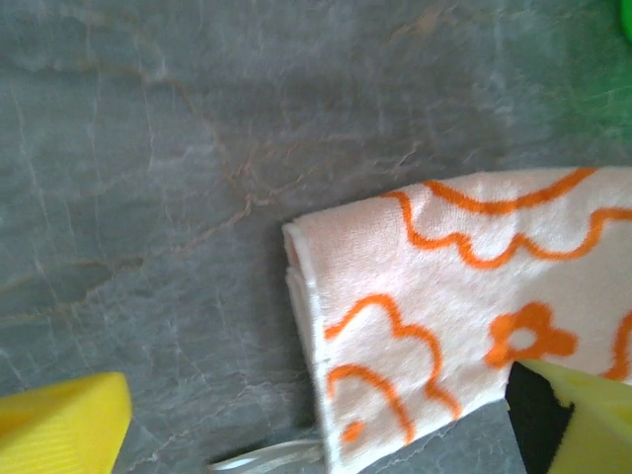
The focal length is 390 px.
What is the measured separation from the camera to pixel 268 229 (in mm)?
189

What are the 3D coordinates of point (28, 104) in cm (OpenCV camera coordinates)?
(-10.7, -5.1, 14.5)

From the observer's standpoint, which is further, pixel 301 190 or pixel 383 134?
pixel 383 134

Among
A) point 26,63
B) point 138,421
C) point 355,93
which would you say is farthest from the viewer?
point 355,93

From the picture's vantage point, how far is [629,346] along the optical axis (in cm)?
25.8

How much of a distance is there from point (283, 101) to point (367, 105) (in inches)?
1.95

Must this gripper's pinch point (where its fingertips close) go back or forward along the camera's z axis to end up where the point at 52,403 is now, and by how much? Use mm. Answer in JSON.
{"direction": "back", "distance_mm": 18}

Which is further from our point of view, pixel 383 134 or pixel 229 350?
pixel 383 134

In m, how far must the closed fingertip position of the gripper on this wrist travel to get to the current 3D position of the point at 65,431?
0.052

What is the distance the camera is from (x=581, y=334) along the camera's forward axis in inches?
9.90

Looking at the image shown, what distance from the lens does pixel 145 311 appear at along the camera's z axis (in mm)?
166

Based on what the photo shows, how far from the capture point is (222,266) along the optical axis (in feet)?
0.592

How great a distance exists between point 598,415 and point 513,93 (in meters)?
0.253

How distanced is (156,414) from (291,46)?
0.600ft

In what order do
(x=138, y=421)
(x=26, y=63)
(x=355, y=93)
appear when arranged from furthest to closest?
(x=355, y=93) > (x=138, y=421) > (x=26, y=63)

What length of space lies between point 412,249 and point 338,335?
0.189 feet

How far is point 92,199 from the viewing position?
0.511 feet

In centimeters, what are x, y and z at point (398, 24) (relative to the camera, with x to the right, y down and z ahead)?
(4.9, -12.1, 21.9)

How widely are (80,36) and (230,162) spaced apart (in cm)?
7.5

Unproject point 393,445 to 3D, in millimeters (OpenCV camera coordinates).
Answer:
(44, 111, 205)

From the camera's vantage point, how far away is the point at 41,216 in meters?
0.149

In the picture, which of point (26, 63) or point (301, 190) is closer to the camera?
point (26, 63)

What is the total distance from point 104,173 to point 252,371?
112mm

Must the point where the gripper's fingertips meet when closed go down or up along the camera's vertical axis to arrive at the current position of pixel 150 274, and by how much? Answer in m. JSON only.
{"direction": "up", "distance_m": 0.019}

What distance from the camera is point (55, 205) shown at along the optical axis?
15.0 cm

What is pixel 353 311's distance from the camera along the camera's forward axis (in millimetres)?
189

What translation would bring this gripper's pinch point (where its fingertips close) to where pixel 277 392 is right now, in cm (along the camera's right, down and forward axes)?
(-1.8, 4.3, 10.2)
